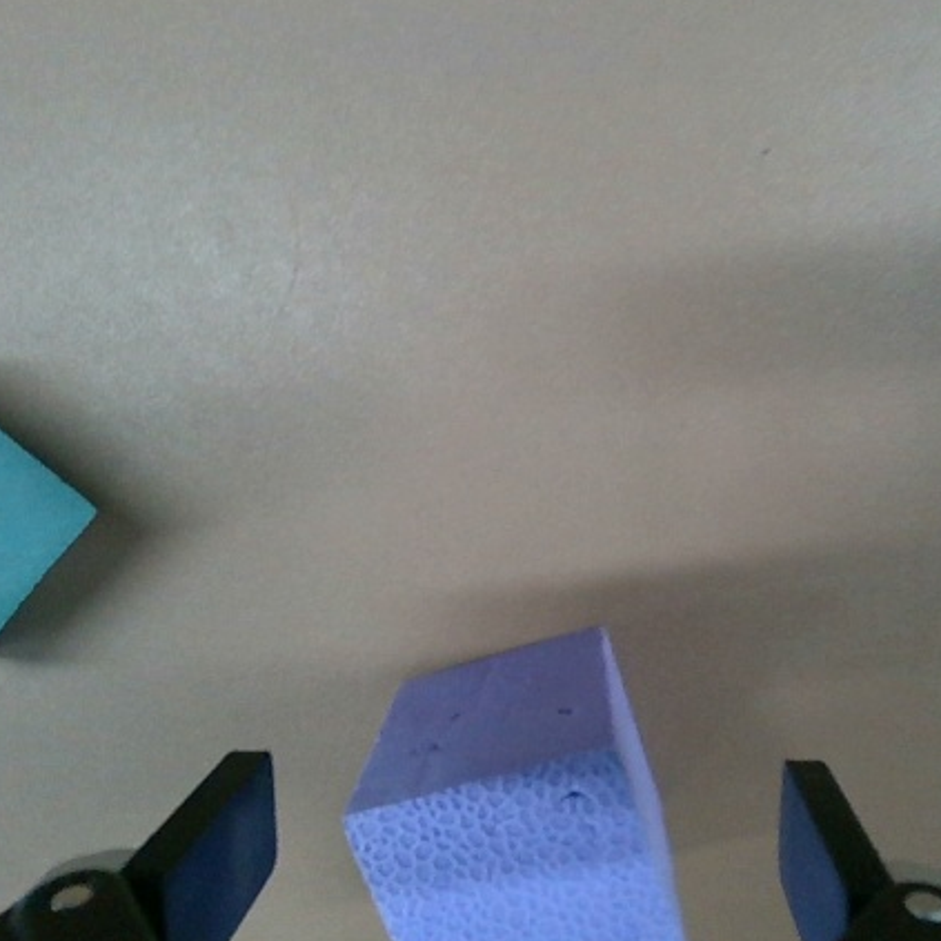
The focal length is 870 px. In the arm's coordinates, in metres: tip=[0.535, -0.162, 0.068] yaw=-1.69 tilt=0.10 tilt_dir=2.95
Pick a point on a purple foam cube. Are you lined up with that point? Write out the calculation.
Purple foam cube: pixel (521, 821)
Where the gripper would land: (536, 738)
Gap right in the image ~ -0.002 m
Gap up in the image ~ -0.013 m
Image right, in the arm's axes = (cos(yaw), sin(yaw)) = (cos(-1.69), sin(-1.69)) = (-0.119, -0.993)
Image up, in the arm's axes = (-sin(yaw), cos(yaw)) = (0.993, -0.119)
Move = gap right * image right + gap up * image up = -0.002 * (-0.119, -0.993) + (-0.013) * (0.993, -0.119) = (-0.013, 0.004) m
Goal = tip + move = (0.535, -0.162) + (-0.013, 0.004) = (0.522, -0.158) m
Length of the move = sqrt((-0.013)**2 + 0.004**2) = 0.014 m
Lined up (within 0.02 m)? 0.014 < 0.02, so yes
